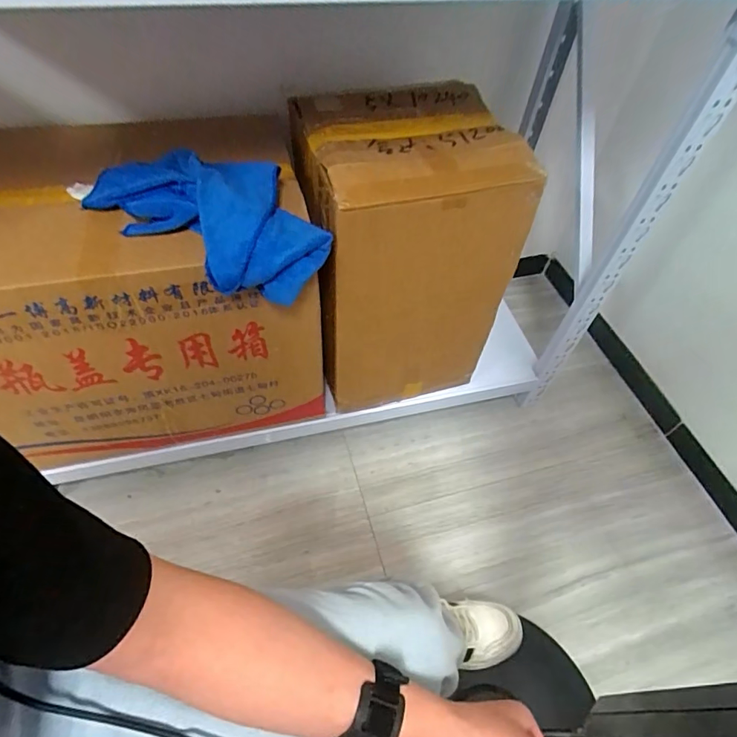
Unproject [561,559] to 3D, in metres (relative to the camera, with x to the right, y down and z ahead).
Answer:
(0.414, 0.410, 1.004)

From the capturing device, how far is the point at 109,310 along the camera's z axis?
631 mm

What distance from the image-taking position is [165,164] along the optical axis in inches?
26.84

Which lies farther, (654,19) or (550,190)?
(550,190)

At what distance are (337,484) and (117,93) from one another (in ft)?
2.825

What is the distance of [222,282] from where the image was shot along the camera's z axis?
0.600m

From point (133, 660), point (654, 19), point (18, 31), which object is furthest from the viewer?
point (654, 19)

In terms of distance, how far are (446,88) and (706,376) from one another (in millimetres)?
872

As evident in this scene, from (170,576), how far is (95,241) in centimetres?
50.4

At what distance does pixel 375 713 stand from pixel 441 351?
0.639 m

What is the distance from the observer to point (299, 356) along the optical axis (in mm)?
818

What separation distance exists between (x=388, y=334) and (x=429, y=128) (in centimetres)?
32.8

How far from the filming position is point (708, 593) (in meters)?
0.980

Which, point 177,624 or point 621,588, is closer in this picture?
point 177,624

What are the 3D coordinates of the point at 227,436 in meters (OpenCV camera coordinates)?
(-0.288, 0.139, 0.955)

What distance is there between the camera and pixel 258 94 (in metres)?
0.758

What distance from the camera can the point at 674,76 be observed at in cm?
97.8

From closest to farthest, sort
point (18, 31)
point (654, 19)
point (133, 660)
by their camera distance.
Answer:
point (133, 660) < point (18, 31) < point (654, 19)

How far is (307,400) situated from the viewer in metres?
0.941

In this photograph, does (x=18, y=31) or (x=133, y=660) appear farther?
(x=18, y=31)

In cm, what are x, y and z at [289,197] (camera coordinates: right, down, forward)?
(-12.4, -26.7, 73.2)

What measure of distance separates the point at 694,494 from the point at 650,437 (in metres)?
0.160

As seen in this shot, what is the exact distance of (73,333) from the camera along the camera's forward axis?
0.645 metres
